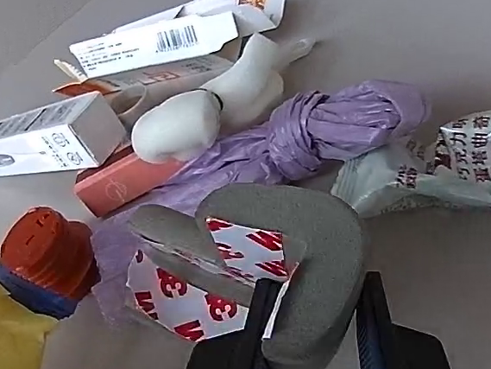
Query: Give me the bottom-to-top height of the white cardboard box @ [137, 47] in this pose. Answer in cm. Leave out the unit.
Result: 4.4
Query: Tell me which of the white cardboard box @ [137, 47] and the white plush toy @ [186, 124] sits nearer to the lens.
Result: white plush toy
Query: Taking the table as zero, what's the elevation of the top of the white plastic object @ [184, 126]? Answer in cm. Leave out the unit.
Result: 5.1
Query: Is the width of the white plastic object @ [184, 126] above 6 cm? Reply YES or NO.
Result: NO
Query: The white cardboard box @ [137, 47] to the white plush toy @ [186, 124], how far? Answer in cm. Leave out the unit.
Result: 10.2
